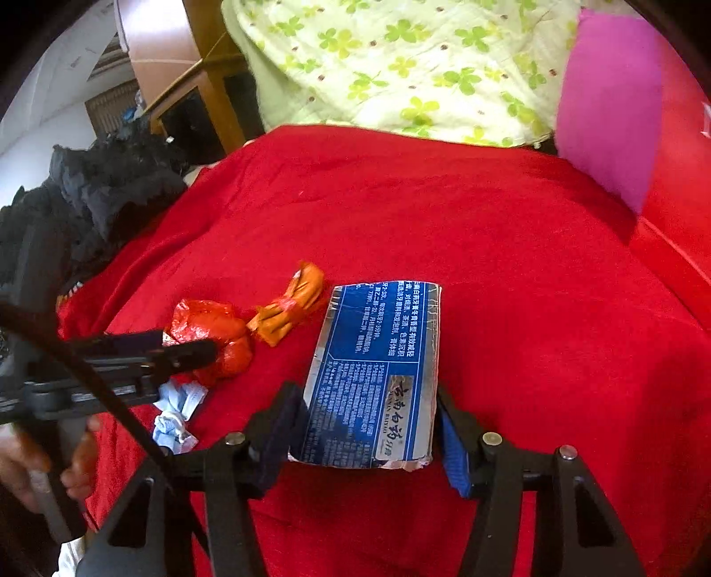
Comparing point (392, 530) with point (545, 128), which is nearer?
point (392, 530)

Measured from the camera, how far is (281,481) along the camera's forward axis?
0.134 metres

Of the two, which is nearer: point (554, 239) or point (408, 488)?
point (408, 488)

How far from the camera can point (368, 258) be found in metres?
0.245

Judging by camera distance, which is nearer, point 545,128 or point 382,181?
point 382,181

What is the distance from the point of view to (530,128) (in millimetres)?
439

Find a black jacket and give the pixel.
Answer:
(111, 191)

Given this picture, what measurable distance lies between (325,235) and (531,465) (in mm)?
280

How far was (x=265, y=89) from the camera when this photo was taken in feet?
2.153

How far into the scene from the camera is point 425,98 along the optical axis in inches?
19.63

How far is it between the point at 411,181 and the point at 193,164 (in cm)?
87.5

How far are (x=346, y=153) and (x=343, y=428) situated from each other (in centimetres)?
47.8

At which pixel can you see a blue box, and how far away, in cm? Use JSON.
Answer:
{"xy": [373, 377], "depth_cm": 10.7}

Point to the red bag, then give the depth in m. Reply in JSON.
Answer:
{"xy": [211, 333], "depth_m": 0.185}

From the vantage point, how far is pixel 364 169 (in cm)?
39.4

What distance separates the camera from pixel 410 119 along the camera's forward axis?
519mm

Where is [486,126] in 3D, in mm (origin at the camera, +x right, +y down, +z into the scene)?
(291, -431, 471)

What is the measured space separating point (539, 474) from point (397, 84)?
78.9 cm

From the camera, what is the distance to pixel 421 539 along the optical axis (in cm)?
9.6

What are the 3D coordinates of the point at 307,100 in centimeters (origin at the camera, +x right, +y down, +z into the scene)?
(-16.9, -67.5, 66.3)
